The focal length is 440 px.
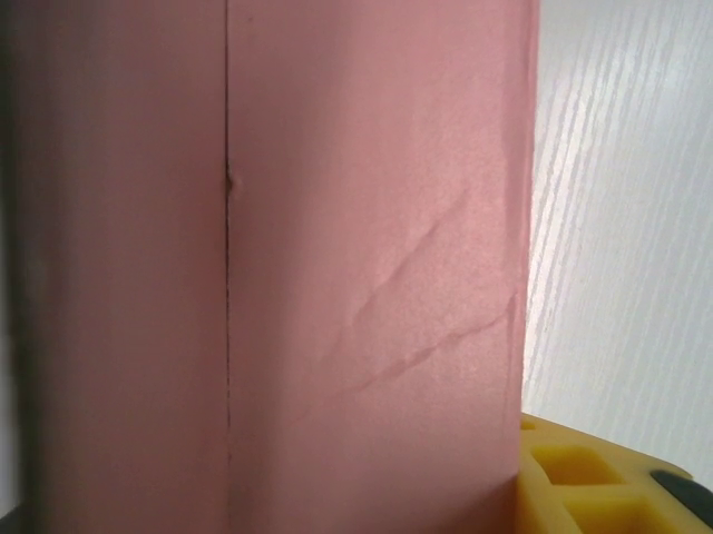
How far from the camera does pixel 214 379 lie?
57 millimetres

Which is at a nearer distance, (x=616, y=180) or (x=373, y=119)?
(x=373, y=119)

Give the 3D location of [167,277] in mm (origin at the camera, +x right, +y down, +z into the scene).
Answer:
(-24, 1, 55)

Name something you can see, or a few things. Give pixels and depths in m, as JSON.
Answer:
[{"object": "creased pink panel", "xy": [369, 256], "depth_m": 0.057}]

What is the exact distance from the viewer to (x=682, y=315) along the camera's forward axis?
163mm

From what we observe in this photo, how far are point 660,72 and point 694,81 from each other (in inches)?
0.52

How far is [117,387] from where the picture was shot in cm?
5.6

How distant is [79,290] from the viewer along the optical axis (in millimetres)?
55

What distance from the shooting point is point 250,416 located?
0.057 meters

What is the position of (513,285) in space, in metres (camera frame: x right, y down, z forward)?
(0.022, 0.003, 0.060)

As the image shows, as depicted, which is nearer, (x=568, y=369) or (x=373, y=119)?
(x=373, y=119)

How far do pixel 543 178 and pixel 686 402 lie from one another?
10.4cm

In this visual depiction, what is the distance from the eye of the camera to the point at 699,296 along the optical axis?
163mm

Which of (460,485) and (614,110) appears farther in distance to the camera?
(614,110)

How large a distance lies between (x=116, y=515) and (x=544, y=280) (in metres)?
0.146

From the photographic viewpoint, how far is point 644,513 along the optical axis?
0.055m

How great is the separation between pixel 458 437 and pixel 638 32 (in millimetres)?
165

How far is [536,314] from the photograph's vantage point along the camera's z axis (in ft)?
0.524
